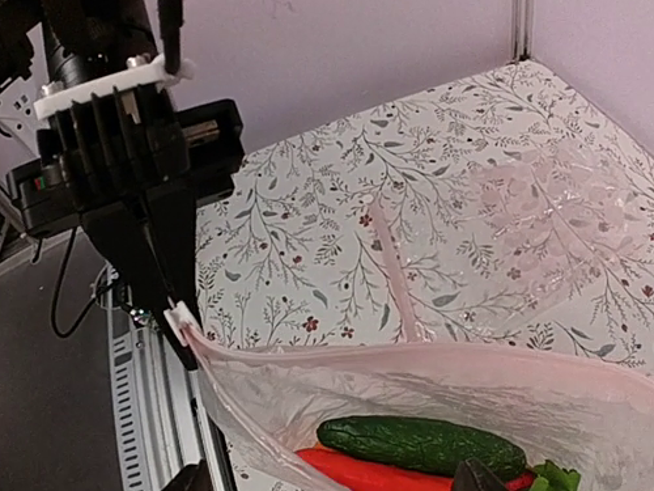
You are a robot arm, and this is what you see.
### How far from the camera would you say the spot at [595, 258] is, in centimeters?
48.5 centimeters.

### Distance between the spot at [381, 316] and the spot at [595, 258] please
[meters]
It comes to 0.279 meters.

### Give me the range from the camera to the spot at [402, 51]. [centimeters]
Looks like 74.3 centimeters.

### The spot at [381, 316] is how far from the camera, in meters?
Estimated at 0.504 meters.

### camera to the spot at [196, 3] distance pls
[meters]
That's 0.571 meters.

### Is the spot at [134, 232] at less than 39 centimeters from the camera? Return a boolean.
True

